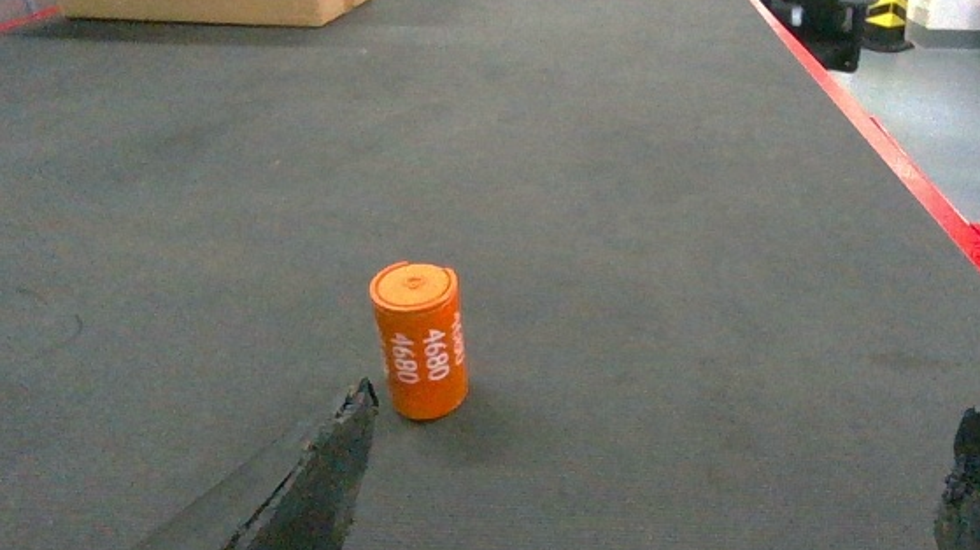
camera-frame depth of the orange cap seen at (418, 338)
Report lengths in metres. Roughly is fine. About 0.37 m from the camera.
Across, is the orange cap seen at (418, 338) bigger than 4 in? no
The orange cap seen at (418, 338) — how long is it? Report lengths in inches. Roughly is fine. It's 4 in long.
